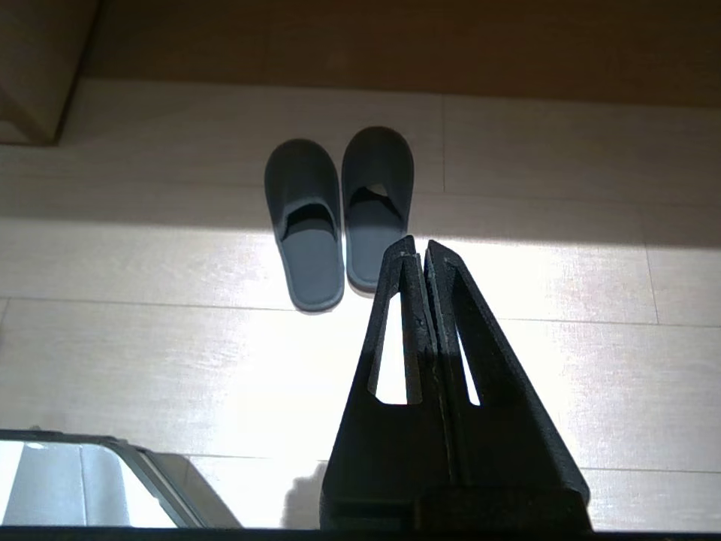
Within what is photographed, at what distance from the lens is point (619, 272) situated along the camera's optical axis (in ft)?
2.287

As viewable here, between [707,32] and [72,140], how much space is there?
3.690 feet

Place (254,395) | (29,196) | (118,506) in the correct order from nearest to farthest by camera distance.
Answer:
(118,506)
(254,395)
(29,196)

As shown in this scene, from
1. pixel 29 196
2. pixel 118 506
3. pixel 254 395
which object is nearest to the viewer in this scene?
pixel 118 506

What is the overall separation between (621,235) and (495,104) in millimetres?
297

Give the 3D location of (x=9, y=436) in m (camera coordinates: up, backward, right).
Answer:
(-0.134, -0.399, -0.283)

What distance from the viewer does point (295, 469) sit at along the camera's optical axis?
0.615m

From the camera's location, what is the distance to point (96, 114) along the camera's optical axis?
31.55 inches

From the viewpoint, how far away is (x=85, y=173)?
2.509 ft

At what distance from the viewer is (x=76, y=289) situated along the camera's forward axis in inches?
27.60

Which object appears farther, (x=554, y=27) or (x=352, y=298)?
(x=554, y=27)

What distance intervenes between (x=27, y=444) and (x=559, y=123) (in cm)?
81.2

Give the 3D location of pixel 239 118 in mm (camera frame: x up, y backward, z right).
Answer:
(248, -796, -197)

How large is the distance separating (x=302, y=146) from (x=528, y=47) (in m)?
0.450

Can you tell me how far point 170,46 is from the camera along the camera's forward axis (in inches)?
33.34

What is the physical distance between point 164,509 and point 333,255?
0.398 meters

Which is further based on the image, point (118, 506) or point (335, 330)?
point (335, 330)

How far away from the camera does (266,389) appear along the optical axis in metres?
0.650

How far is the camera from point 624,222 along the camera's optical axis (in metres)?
0.724

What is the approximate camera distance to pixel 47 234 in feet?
2.398

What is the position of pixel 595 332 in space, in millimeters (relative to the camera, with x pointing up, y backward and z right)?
(-88, -667, 334)

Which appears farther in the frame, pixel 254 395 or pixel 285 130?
pixel 285 130
